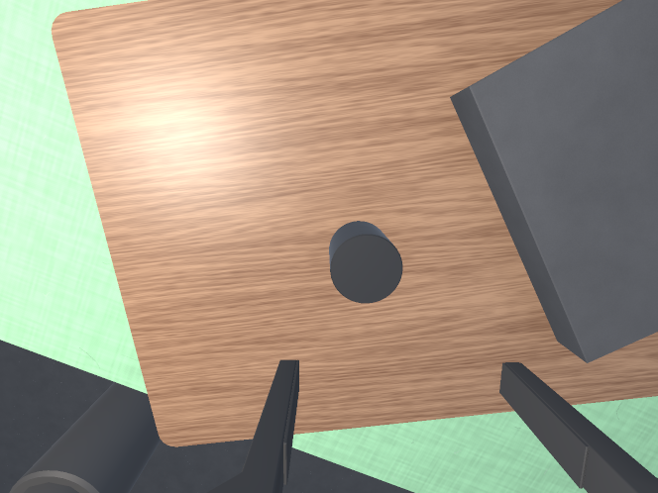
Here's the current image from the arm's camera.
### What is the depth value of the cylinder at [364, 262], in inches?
8.4 inches.

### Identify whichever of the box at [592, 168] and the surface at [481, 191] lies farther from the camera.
The surface at [481, 191].

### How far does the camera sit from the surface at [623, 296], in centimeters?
24.2 centimeters.

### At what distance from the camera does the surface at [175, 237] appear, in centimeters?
26.3 centimeters.

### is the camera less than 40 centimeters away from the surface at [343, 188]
Yes.

